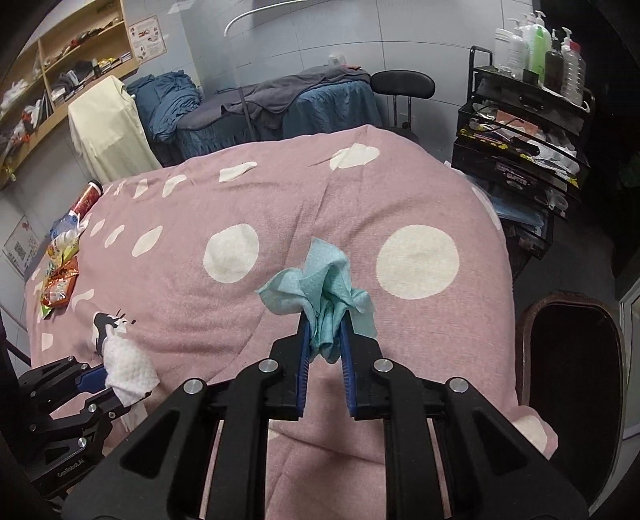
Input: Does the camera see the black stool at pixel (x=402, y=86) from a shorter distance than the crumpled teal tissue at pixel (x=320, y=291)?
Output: No.
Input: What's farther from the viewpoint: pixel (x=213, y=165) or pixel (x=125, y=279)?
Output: Pixel (x=213, y=165).
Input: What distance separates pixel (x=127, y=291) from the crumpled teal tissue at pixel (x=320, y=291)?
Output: Roughly 29.6 cm.
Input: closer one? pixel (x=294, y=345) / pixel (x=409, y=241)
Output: Pixel (x=294, y=345).
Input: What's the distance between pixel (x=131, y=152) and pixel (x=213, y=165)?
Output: Roughly 126.6 cm.
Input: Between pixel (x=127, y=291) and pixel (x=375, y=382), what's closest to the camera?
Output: Pixel (x=375, y=382).
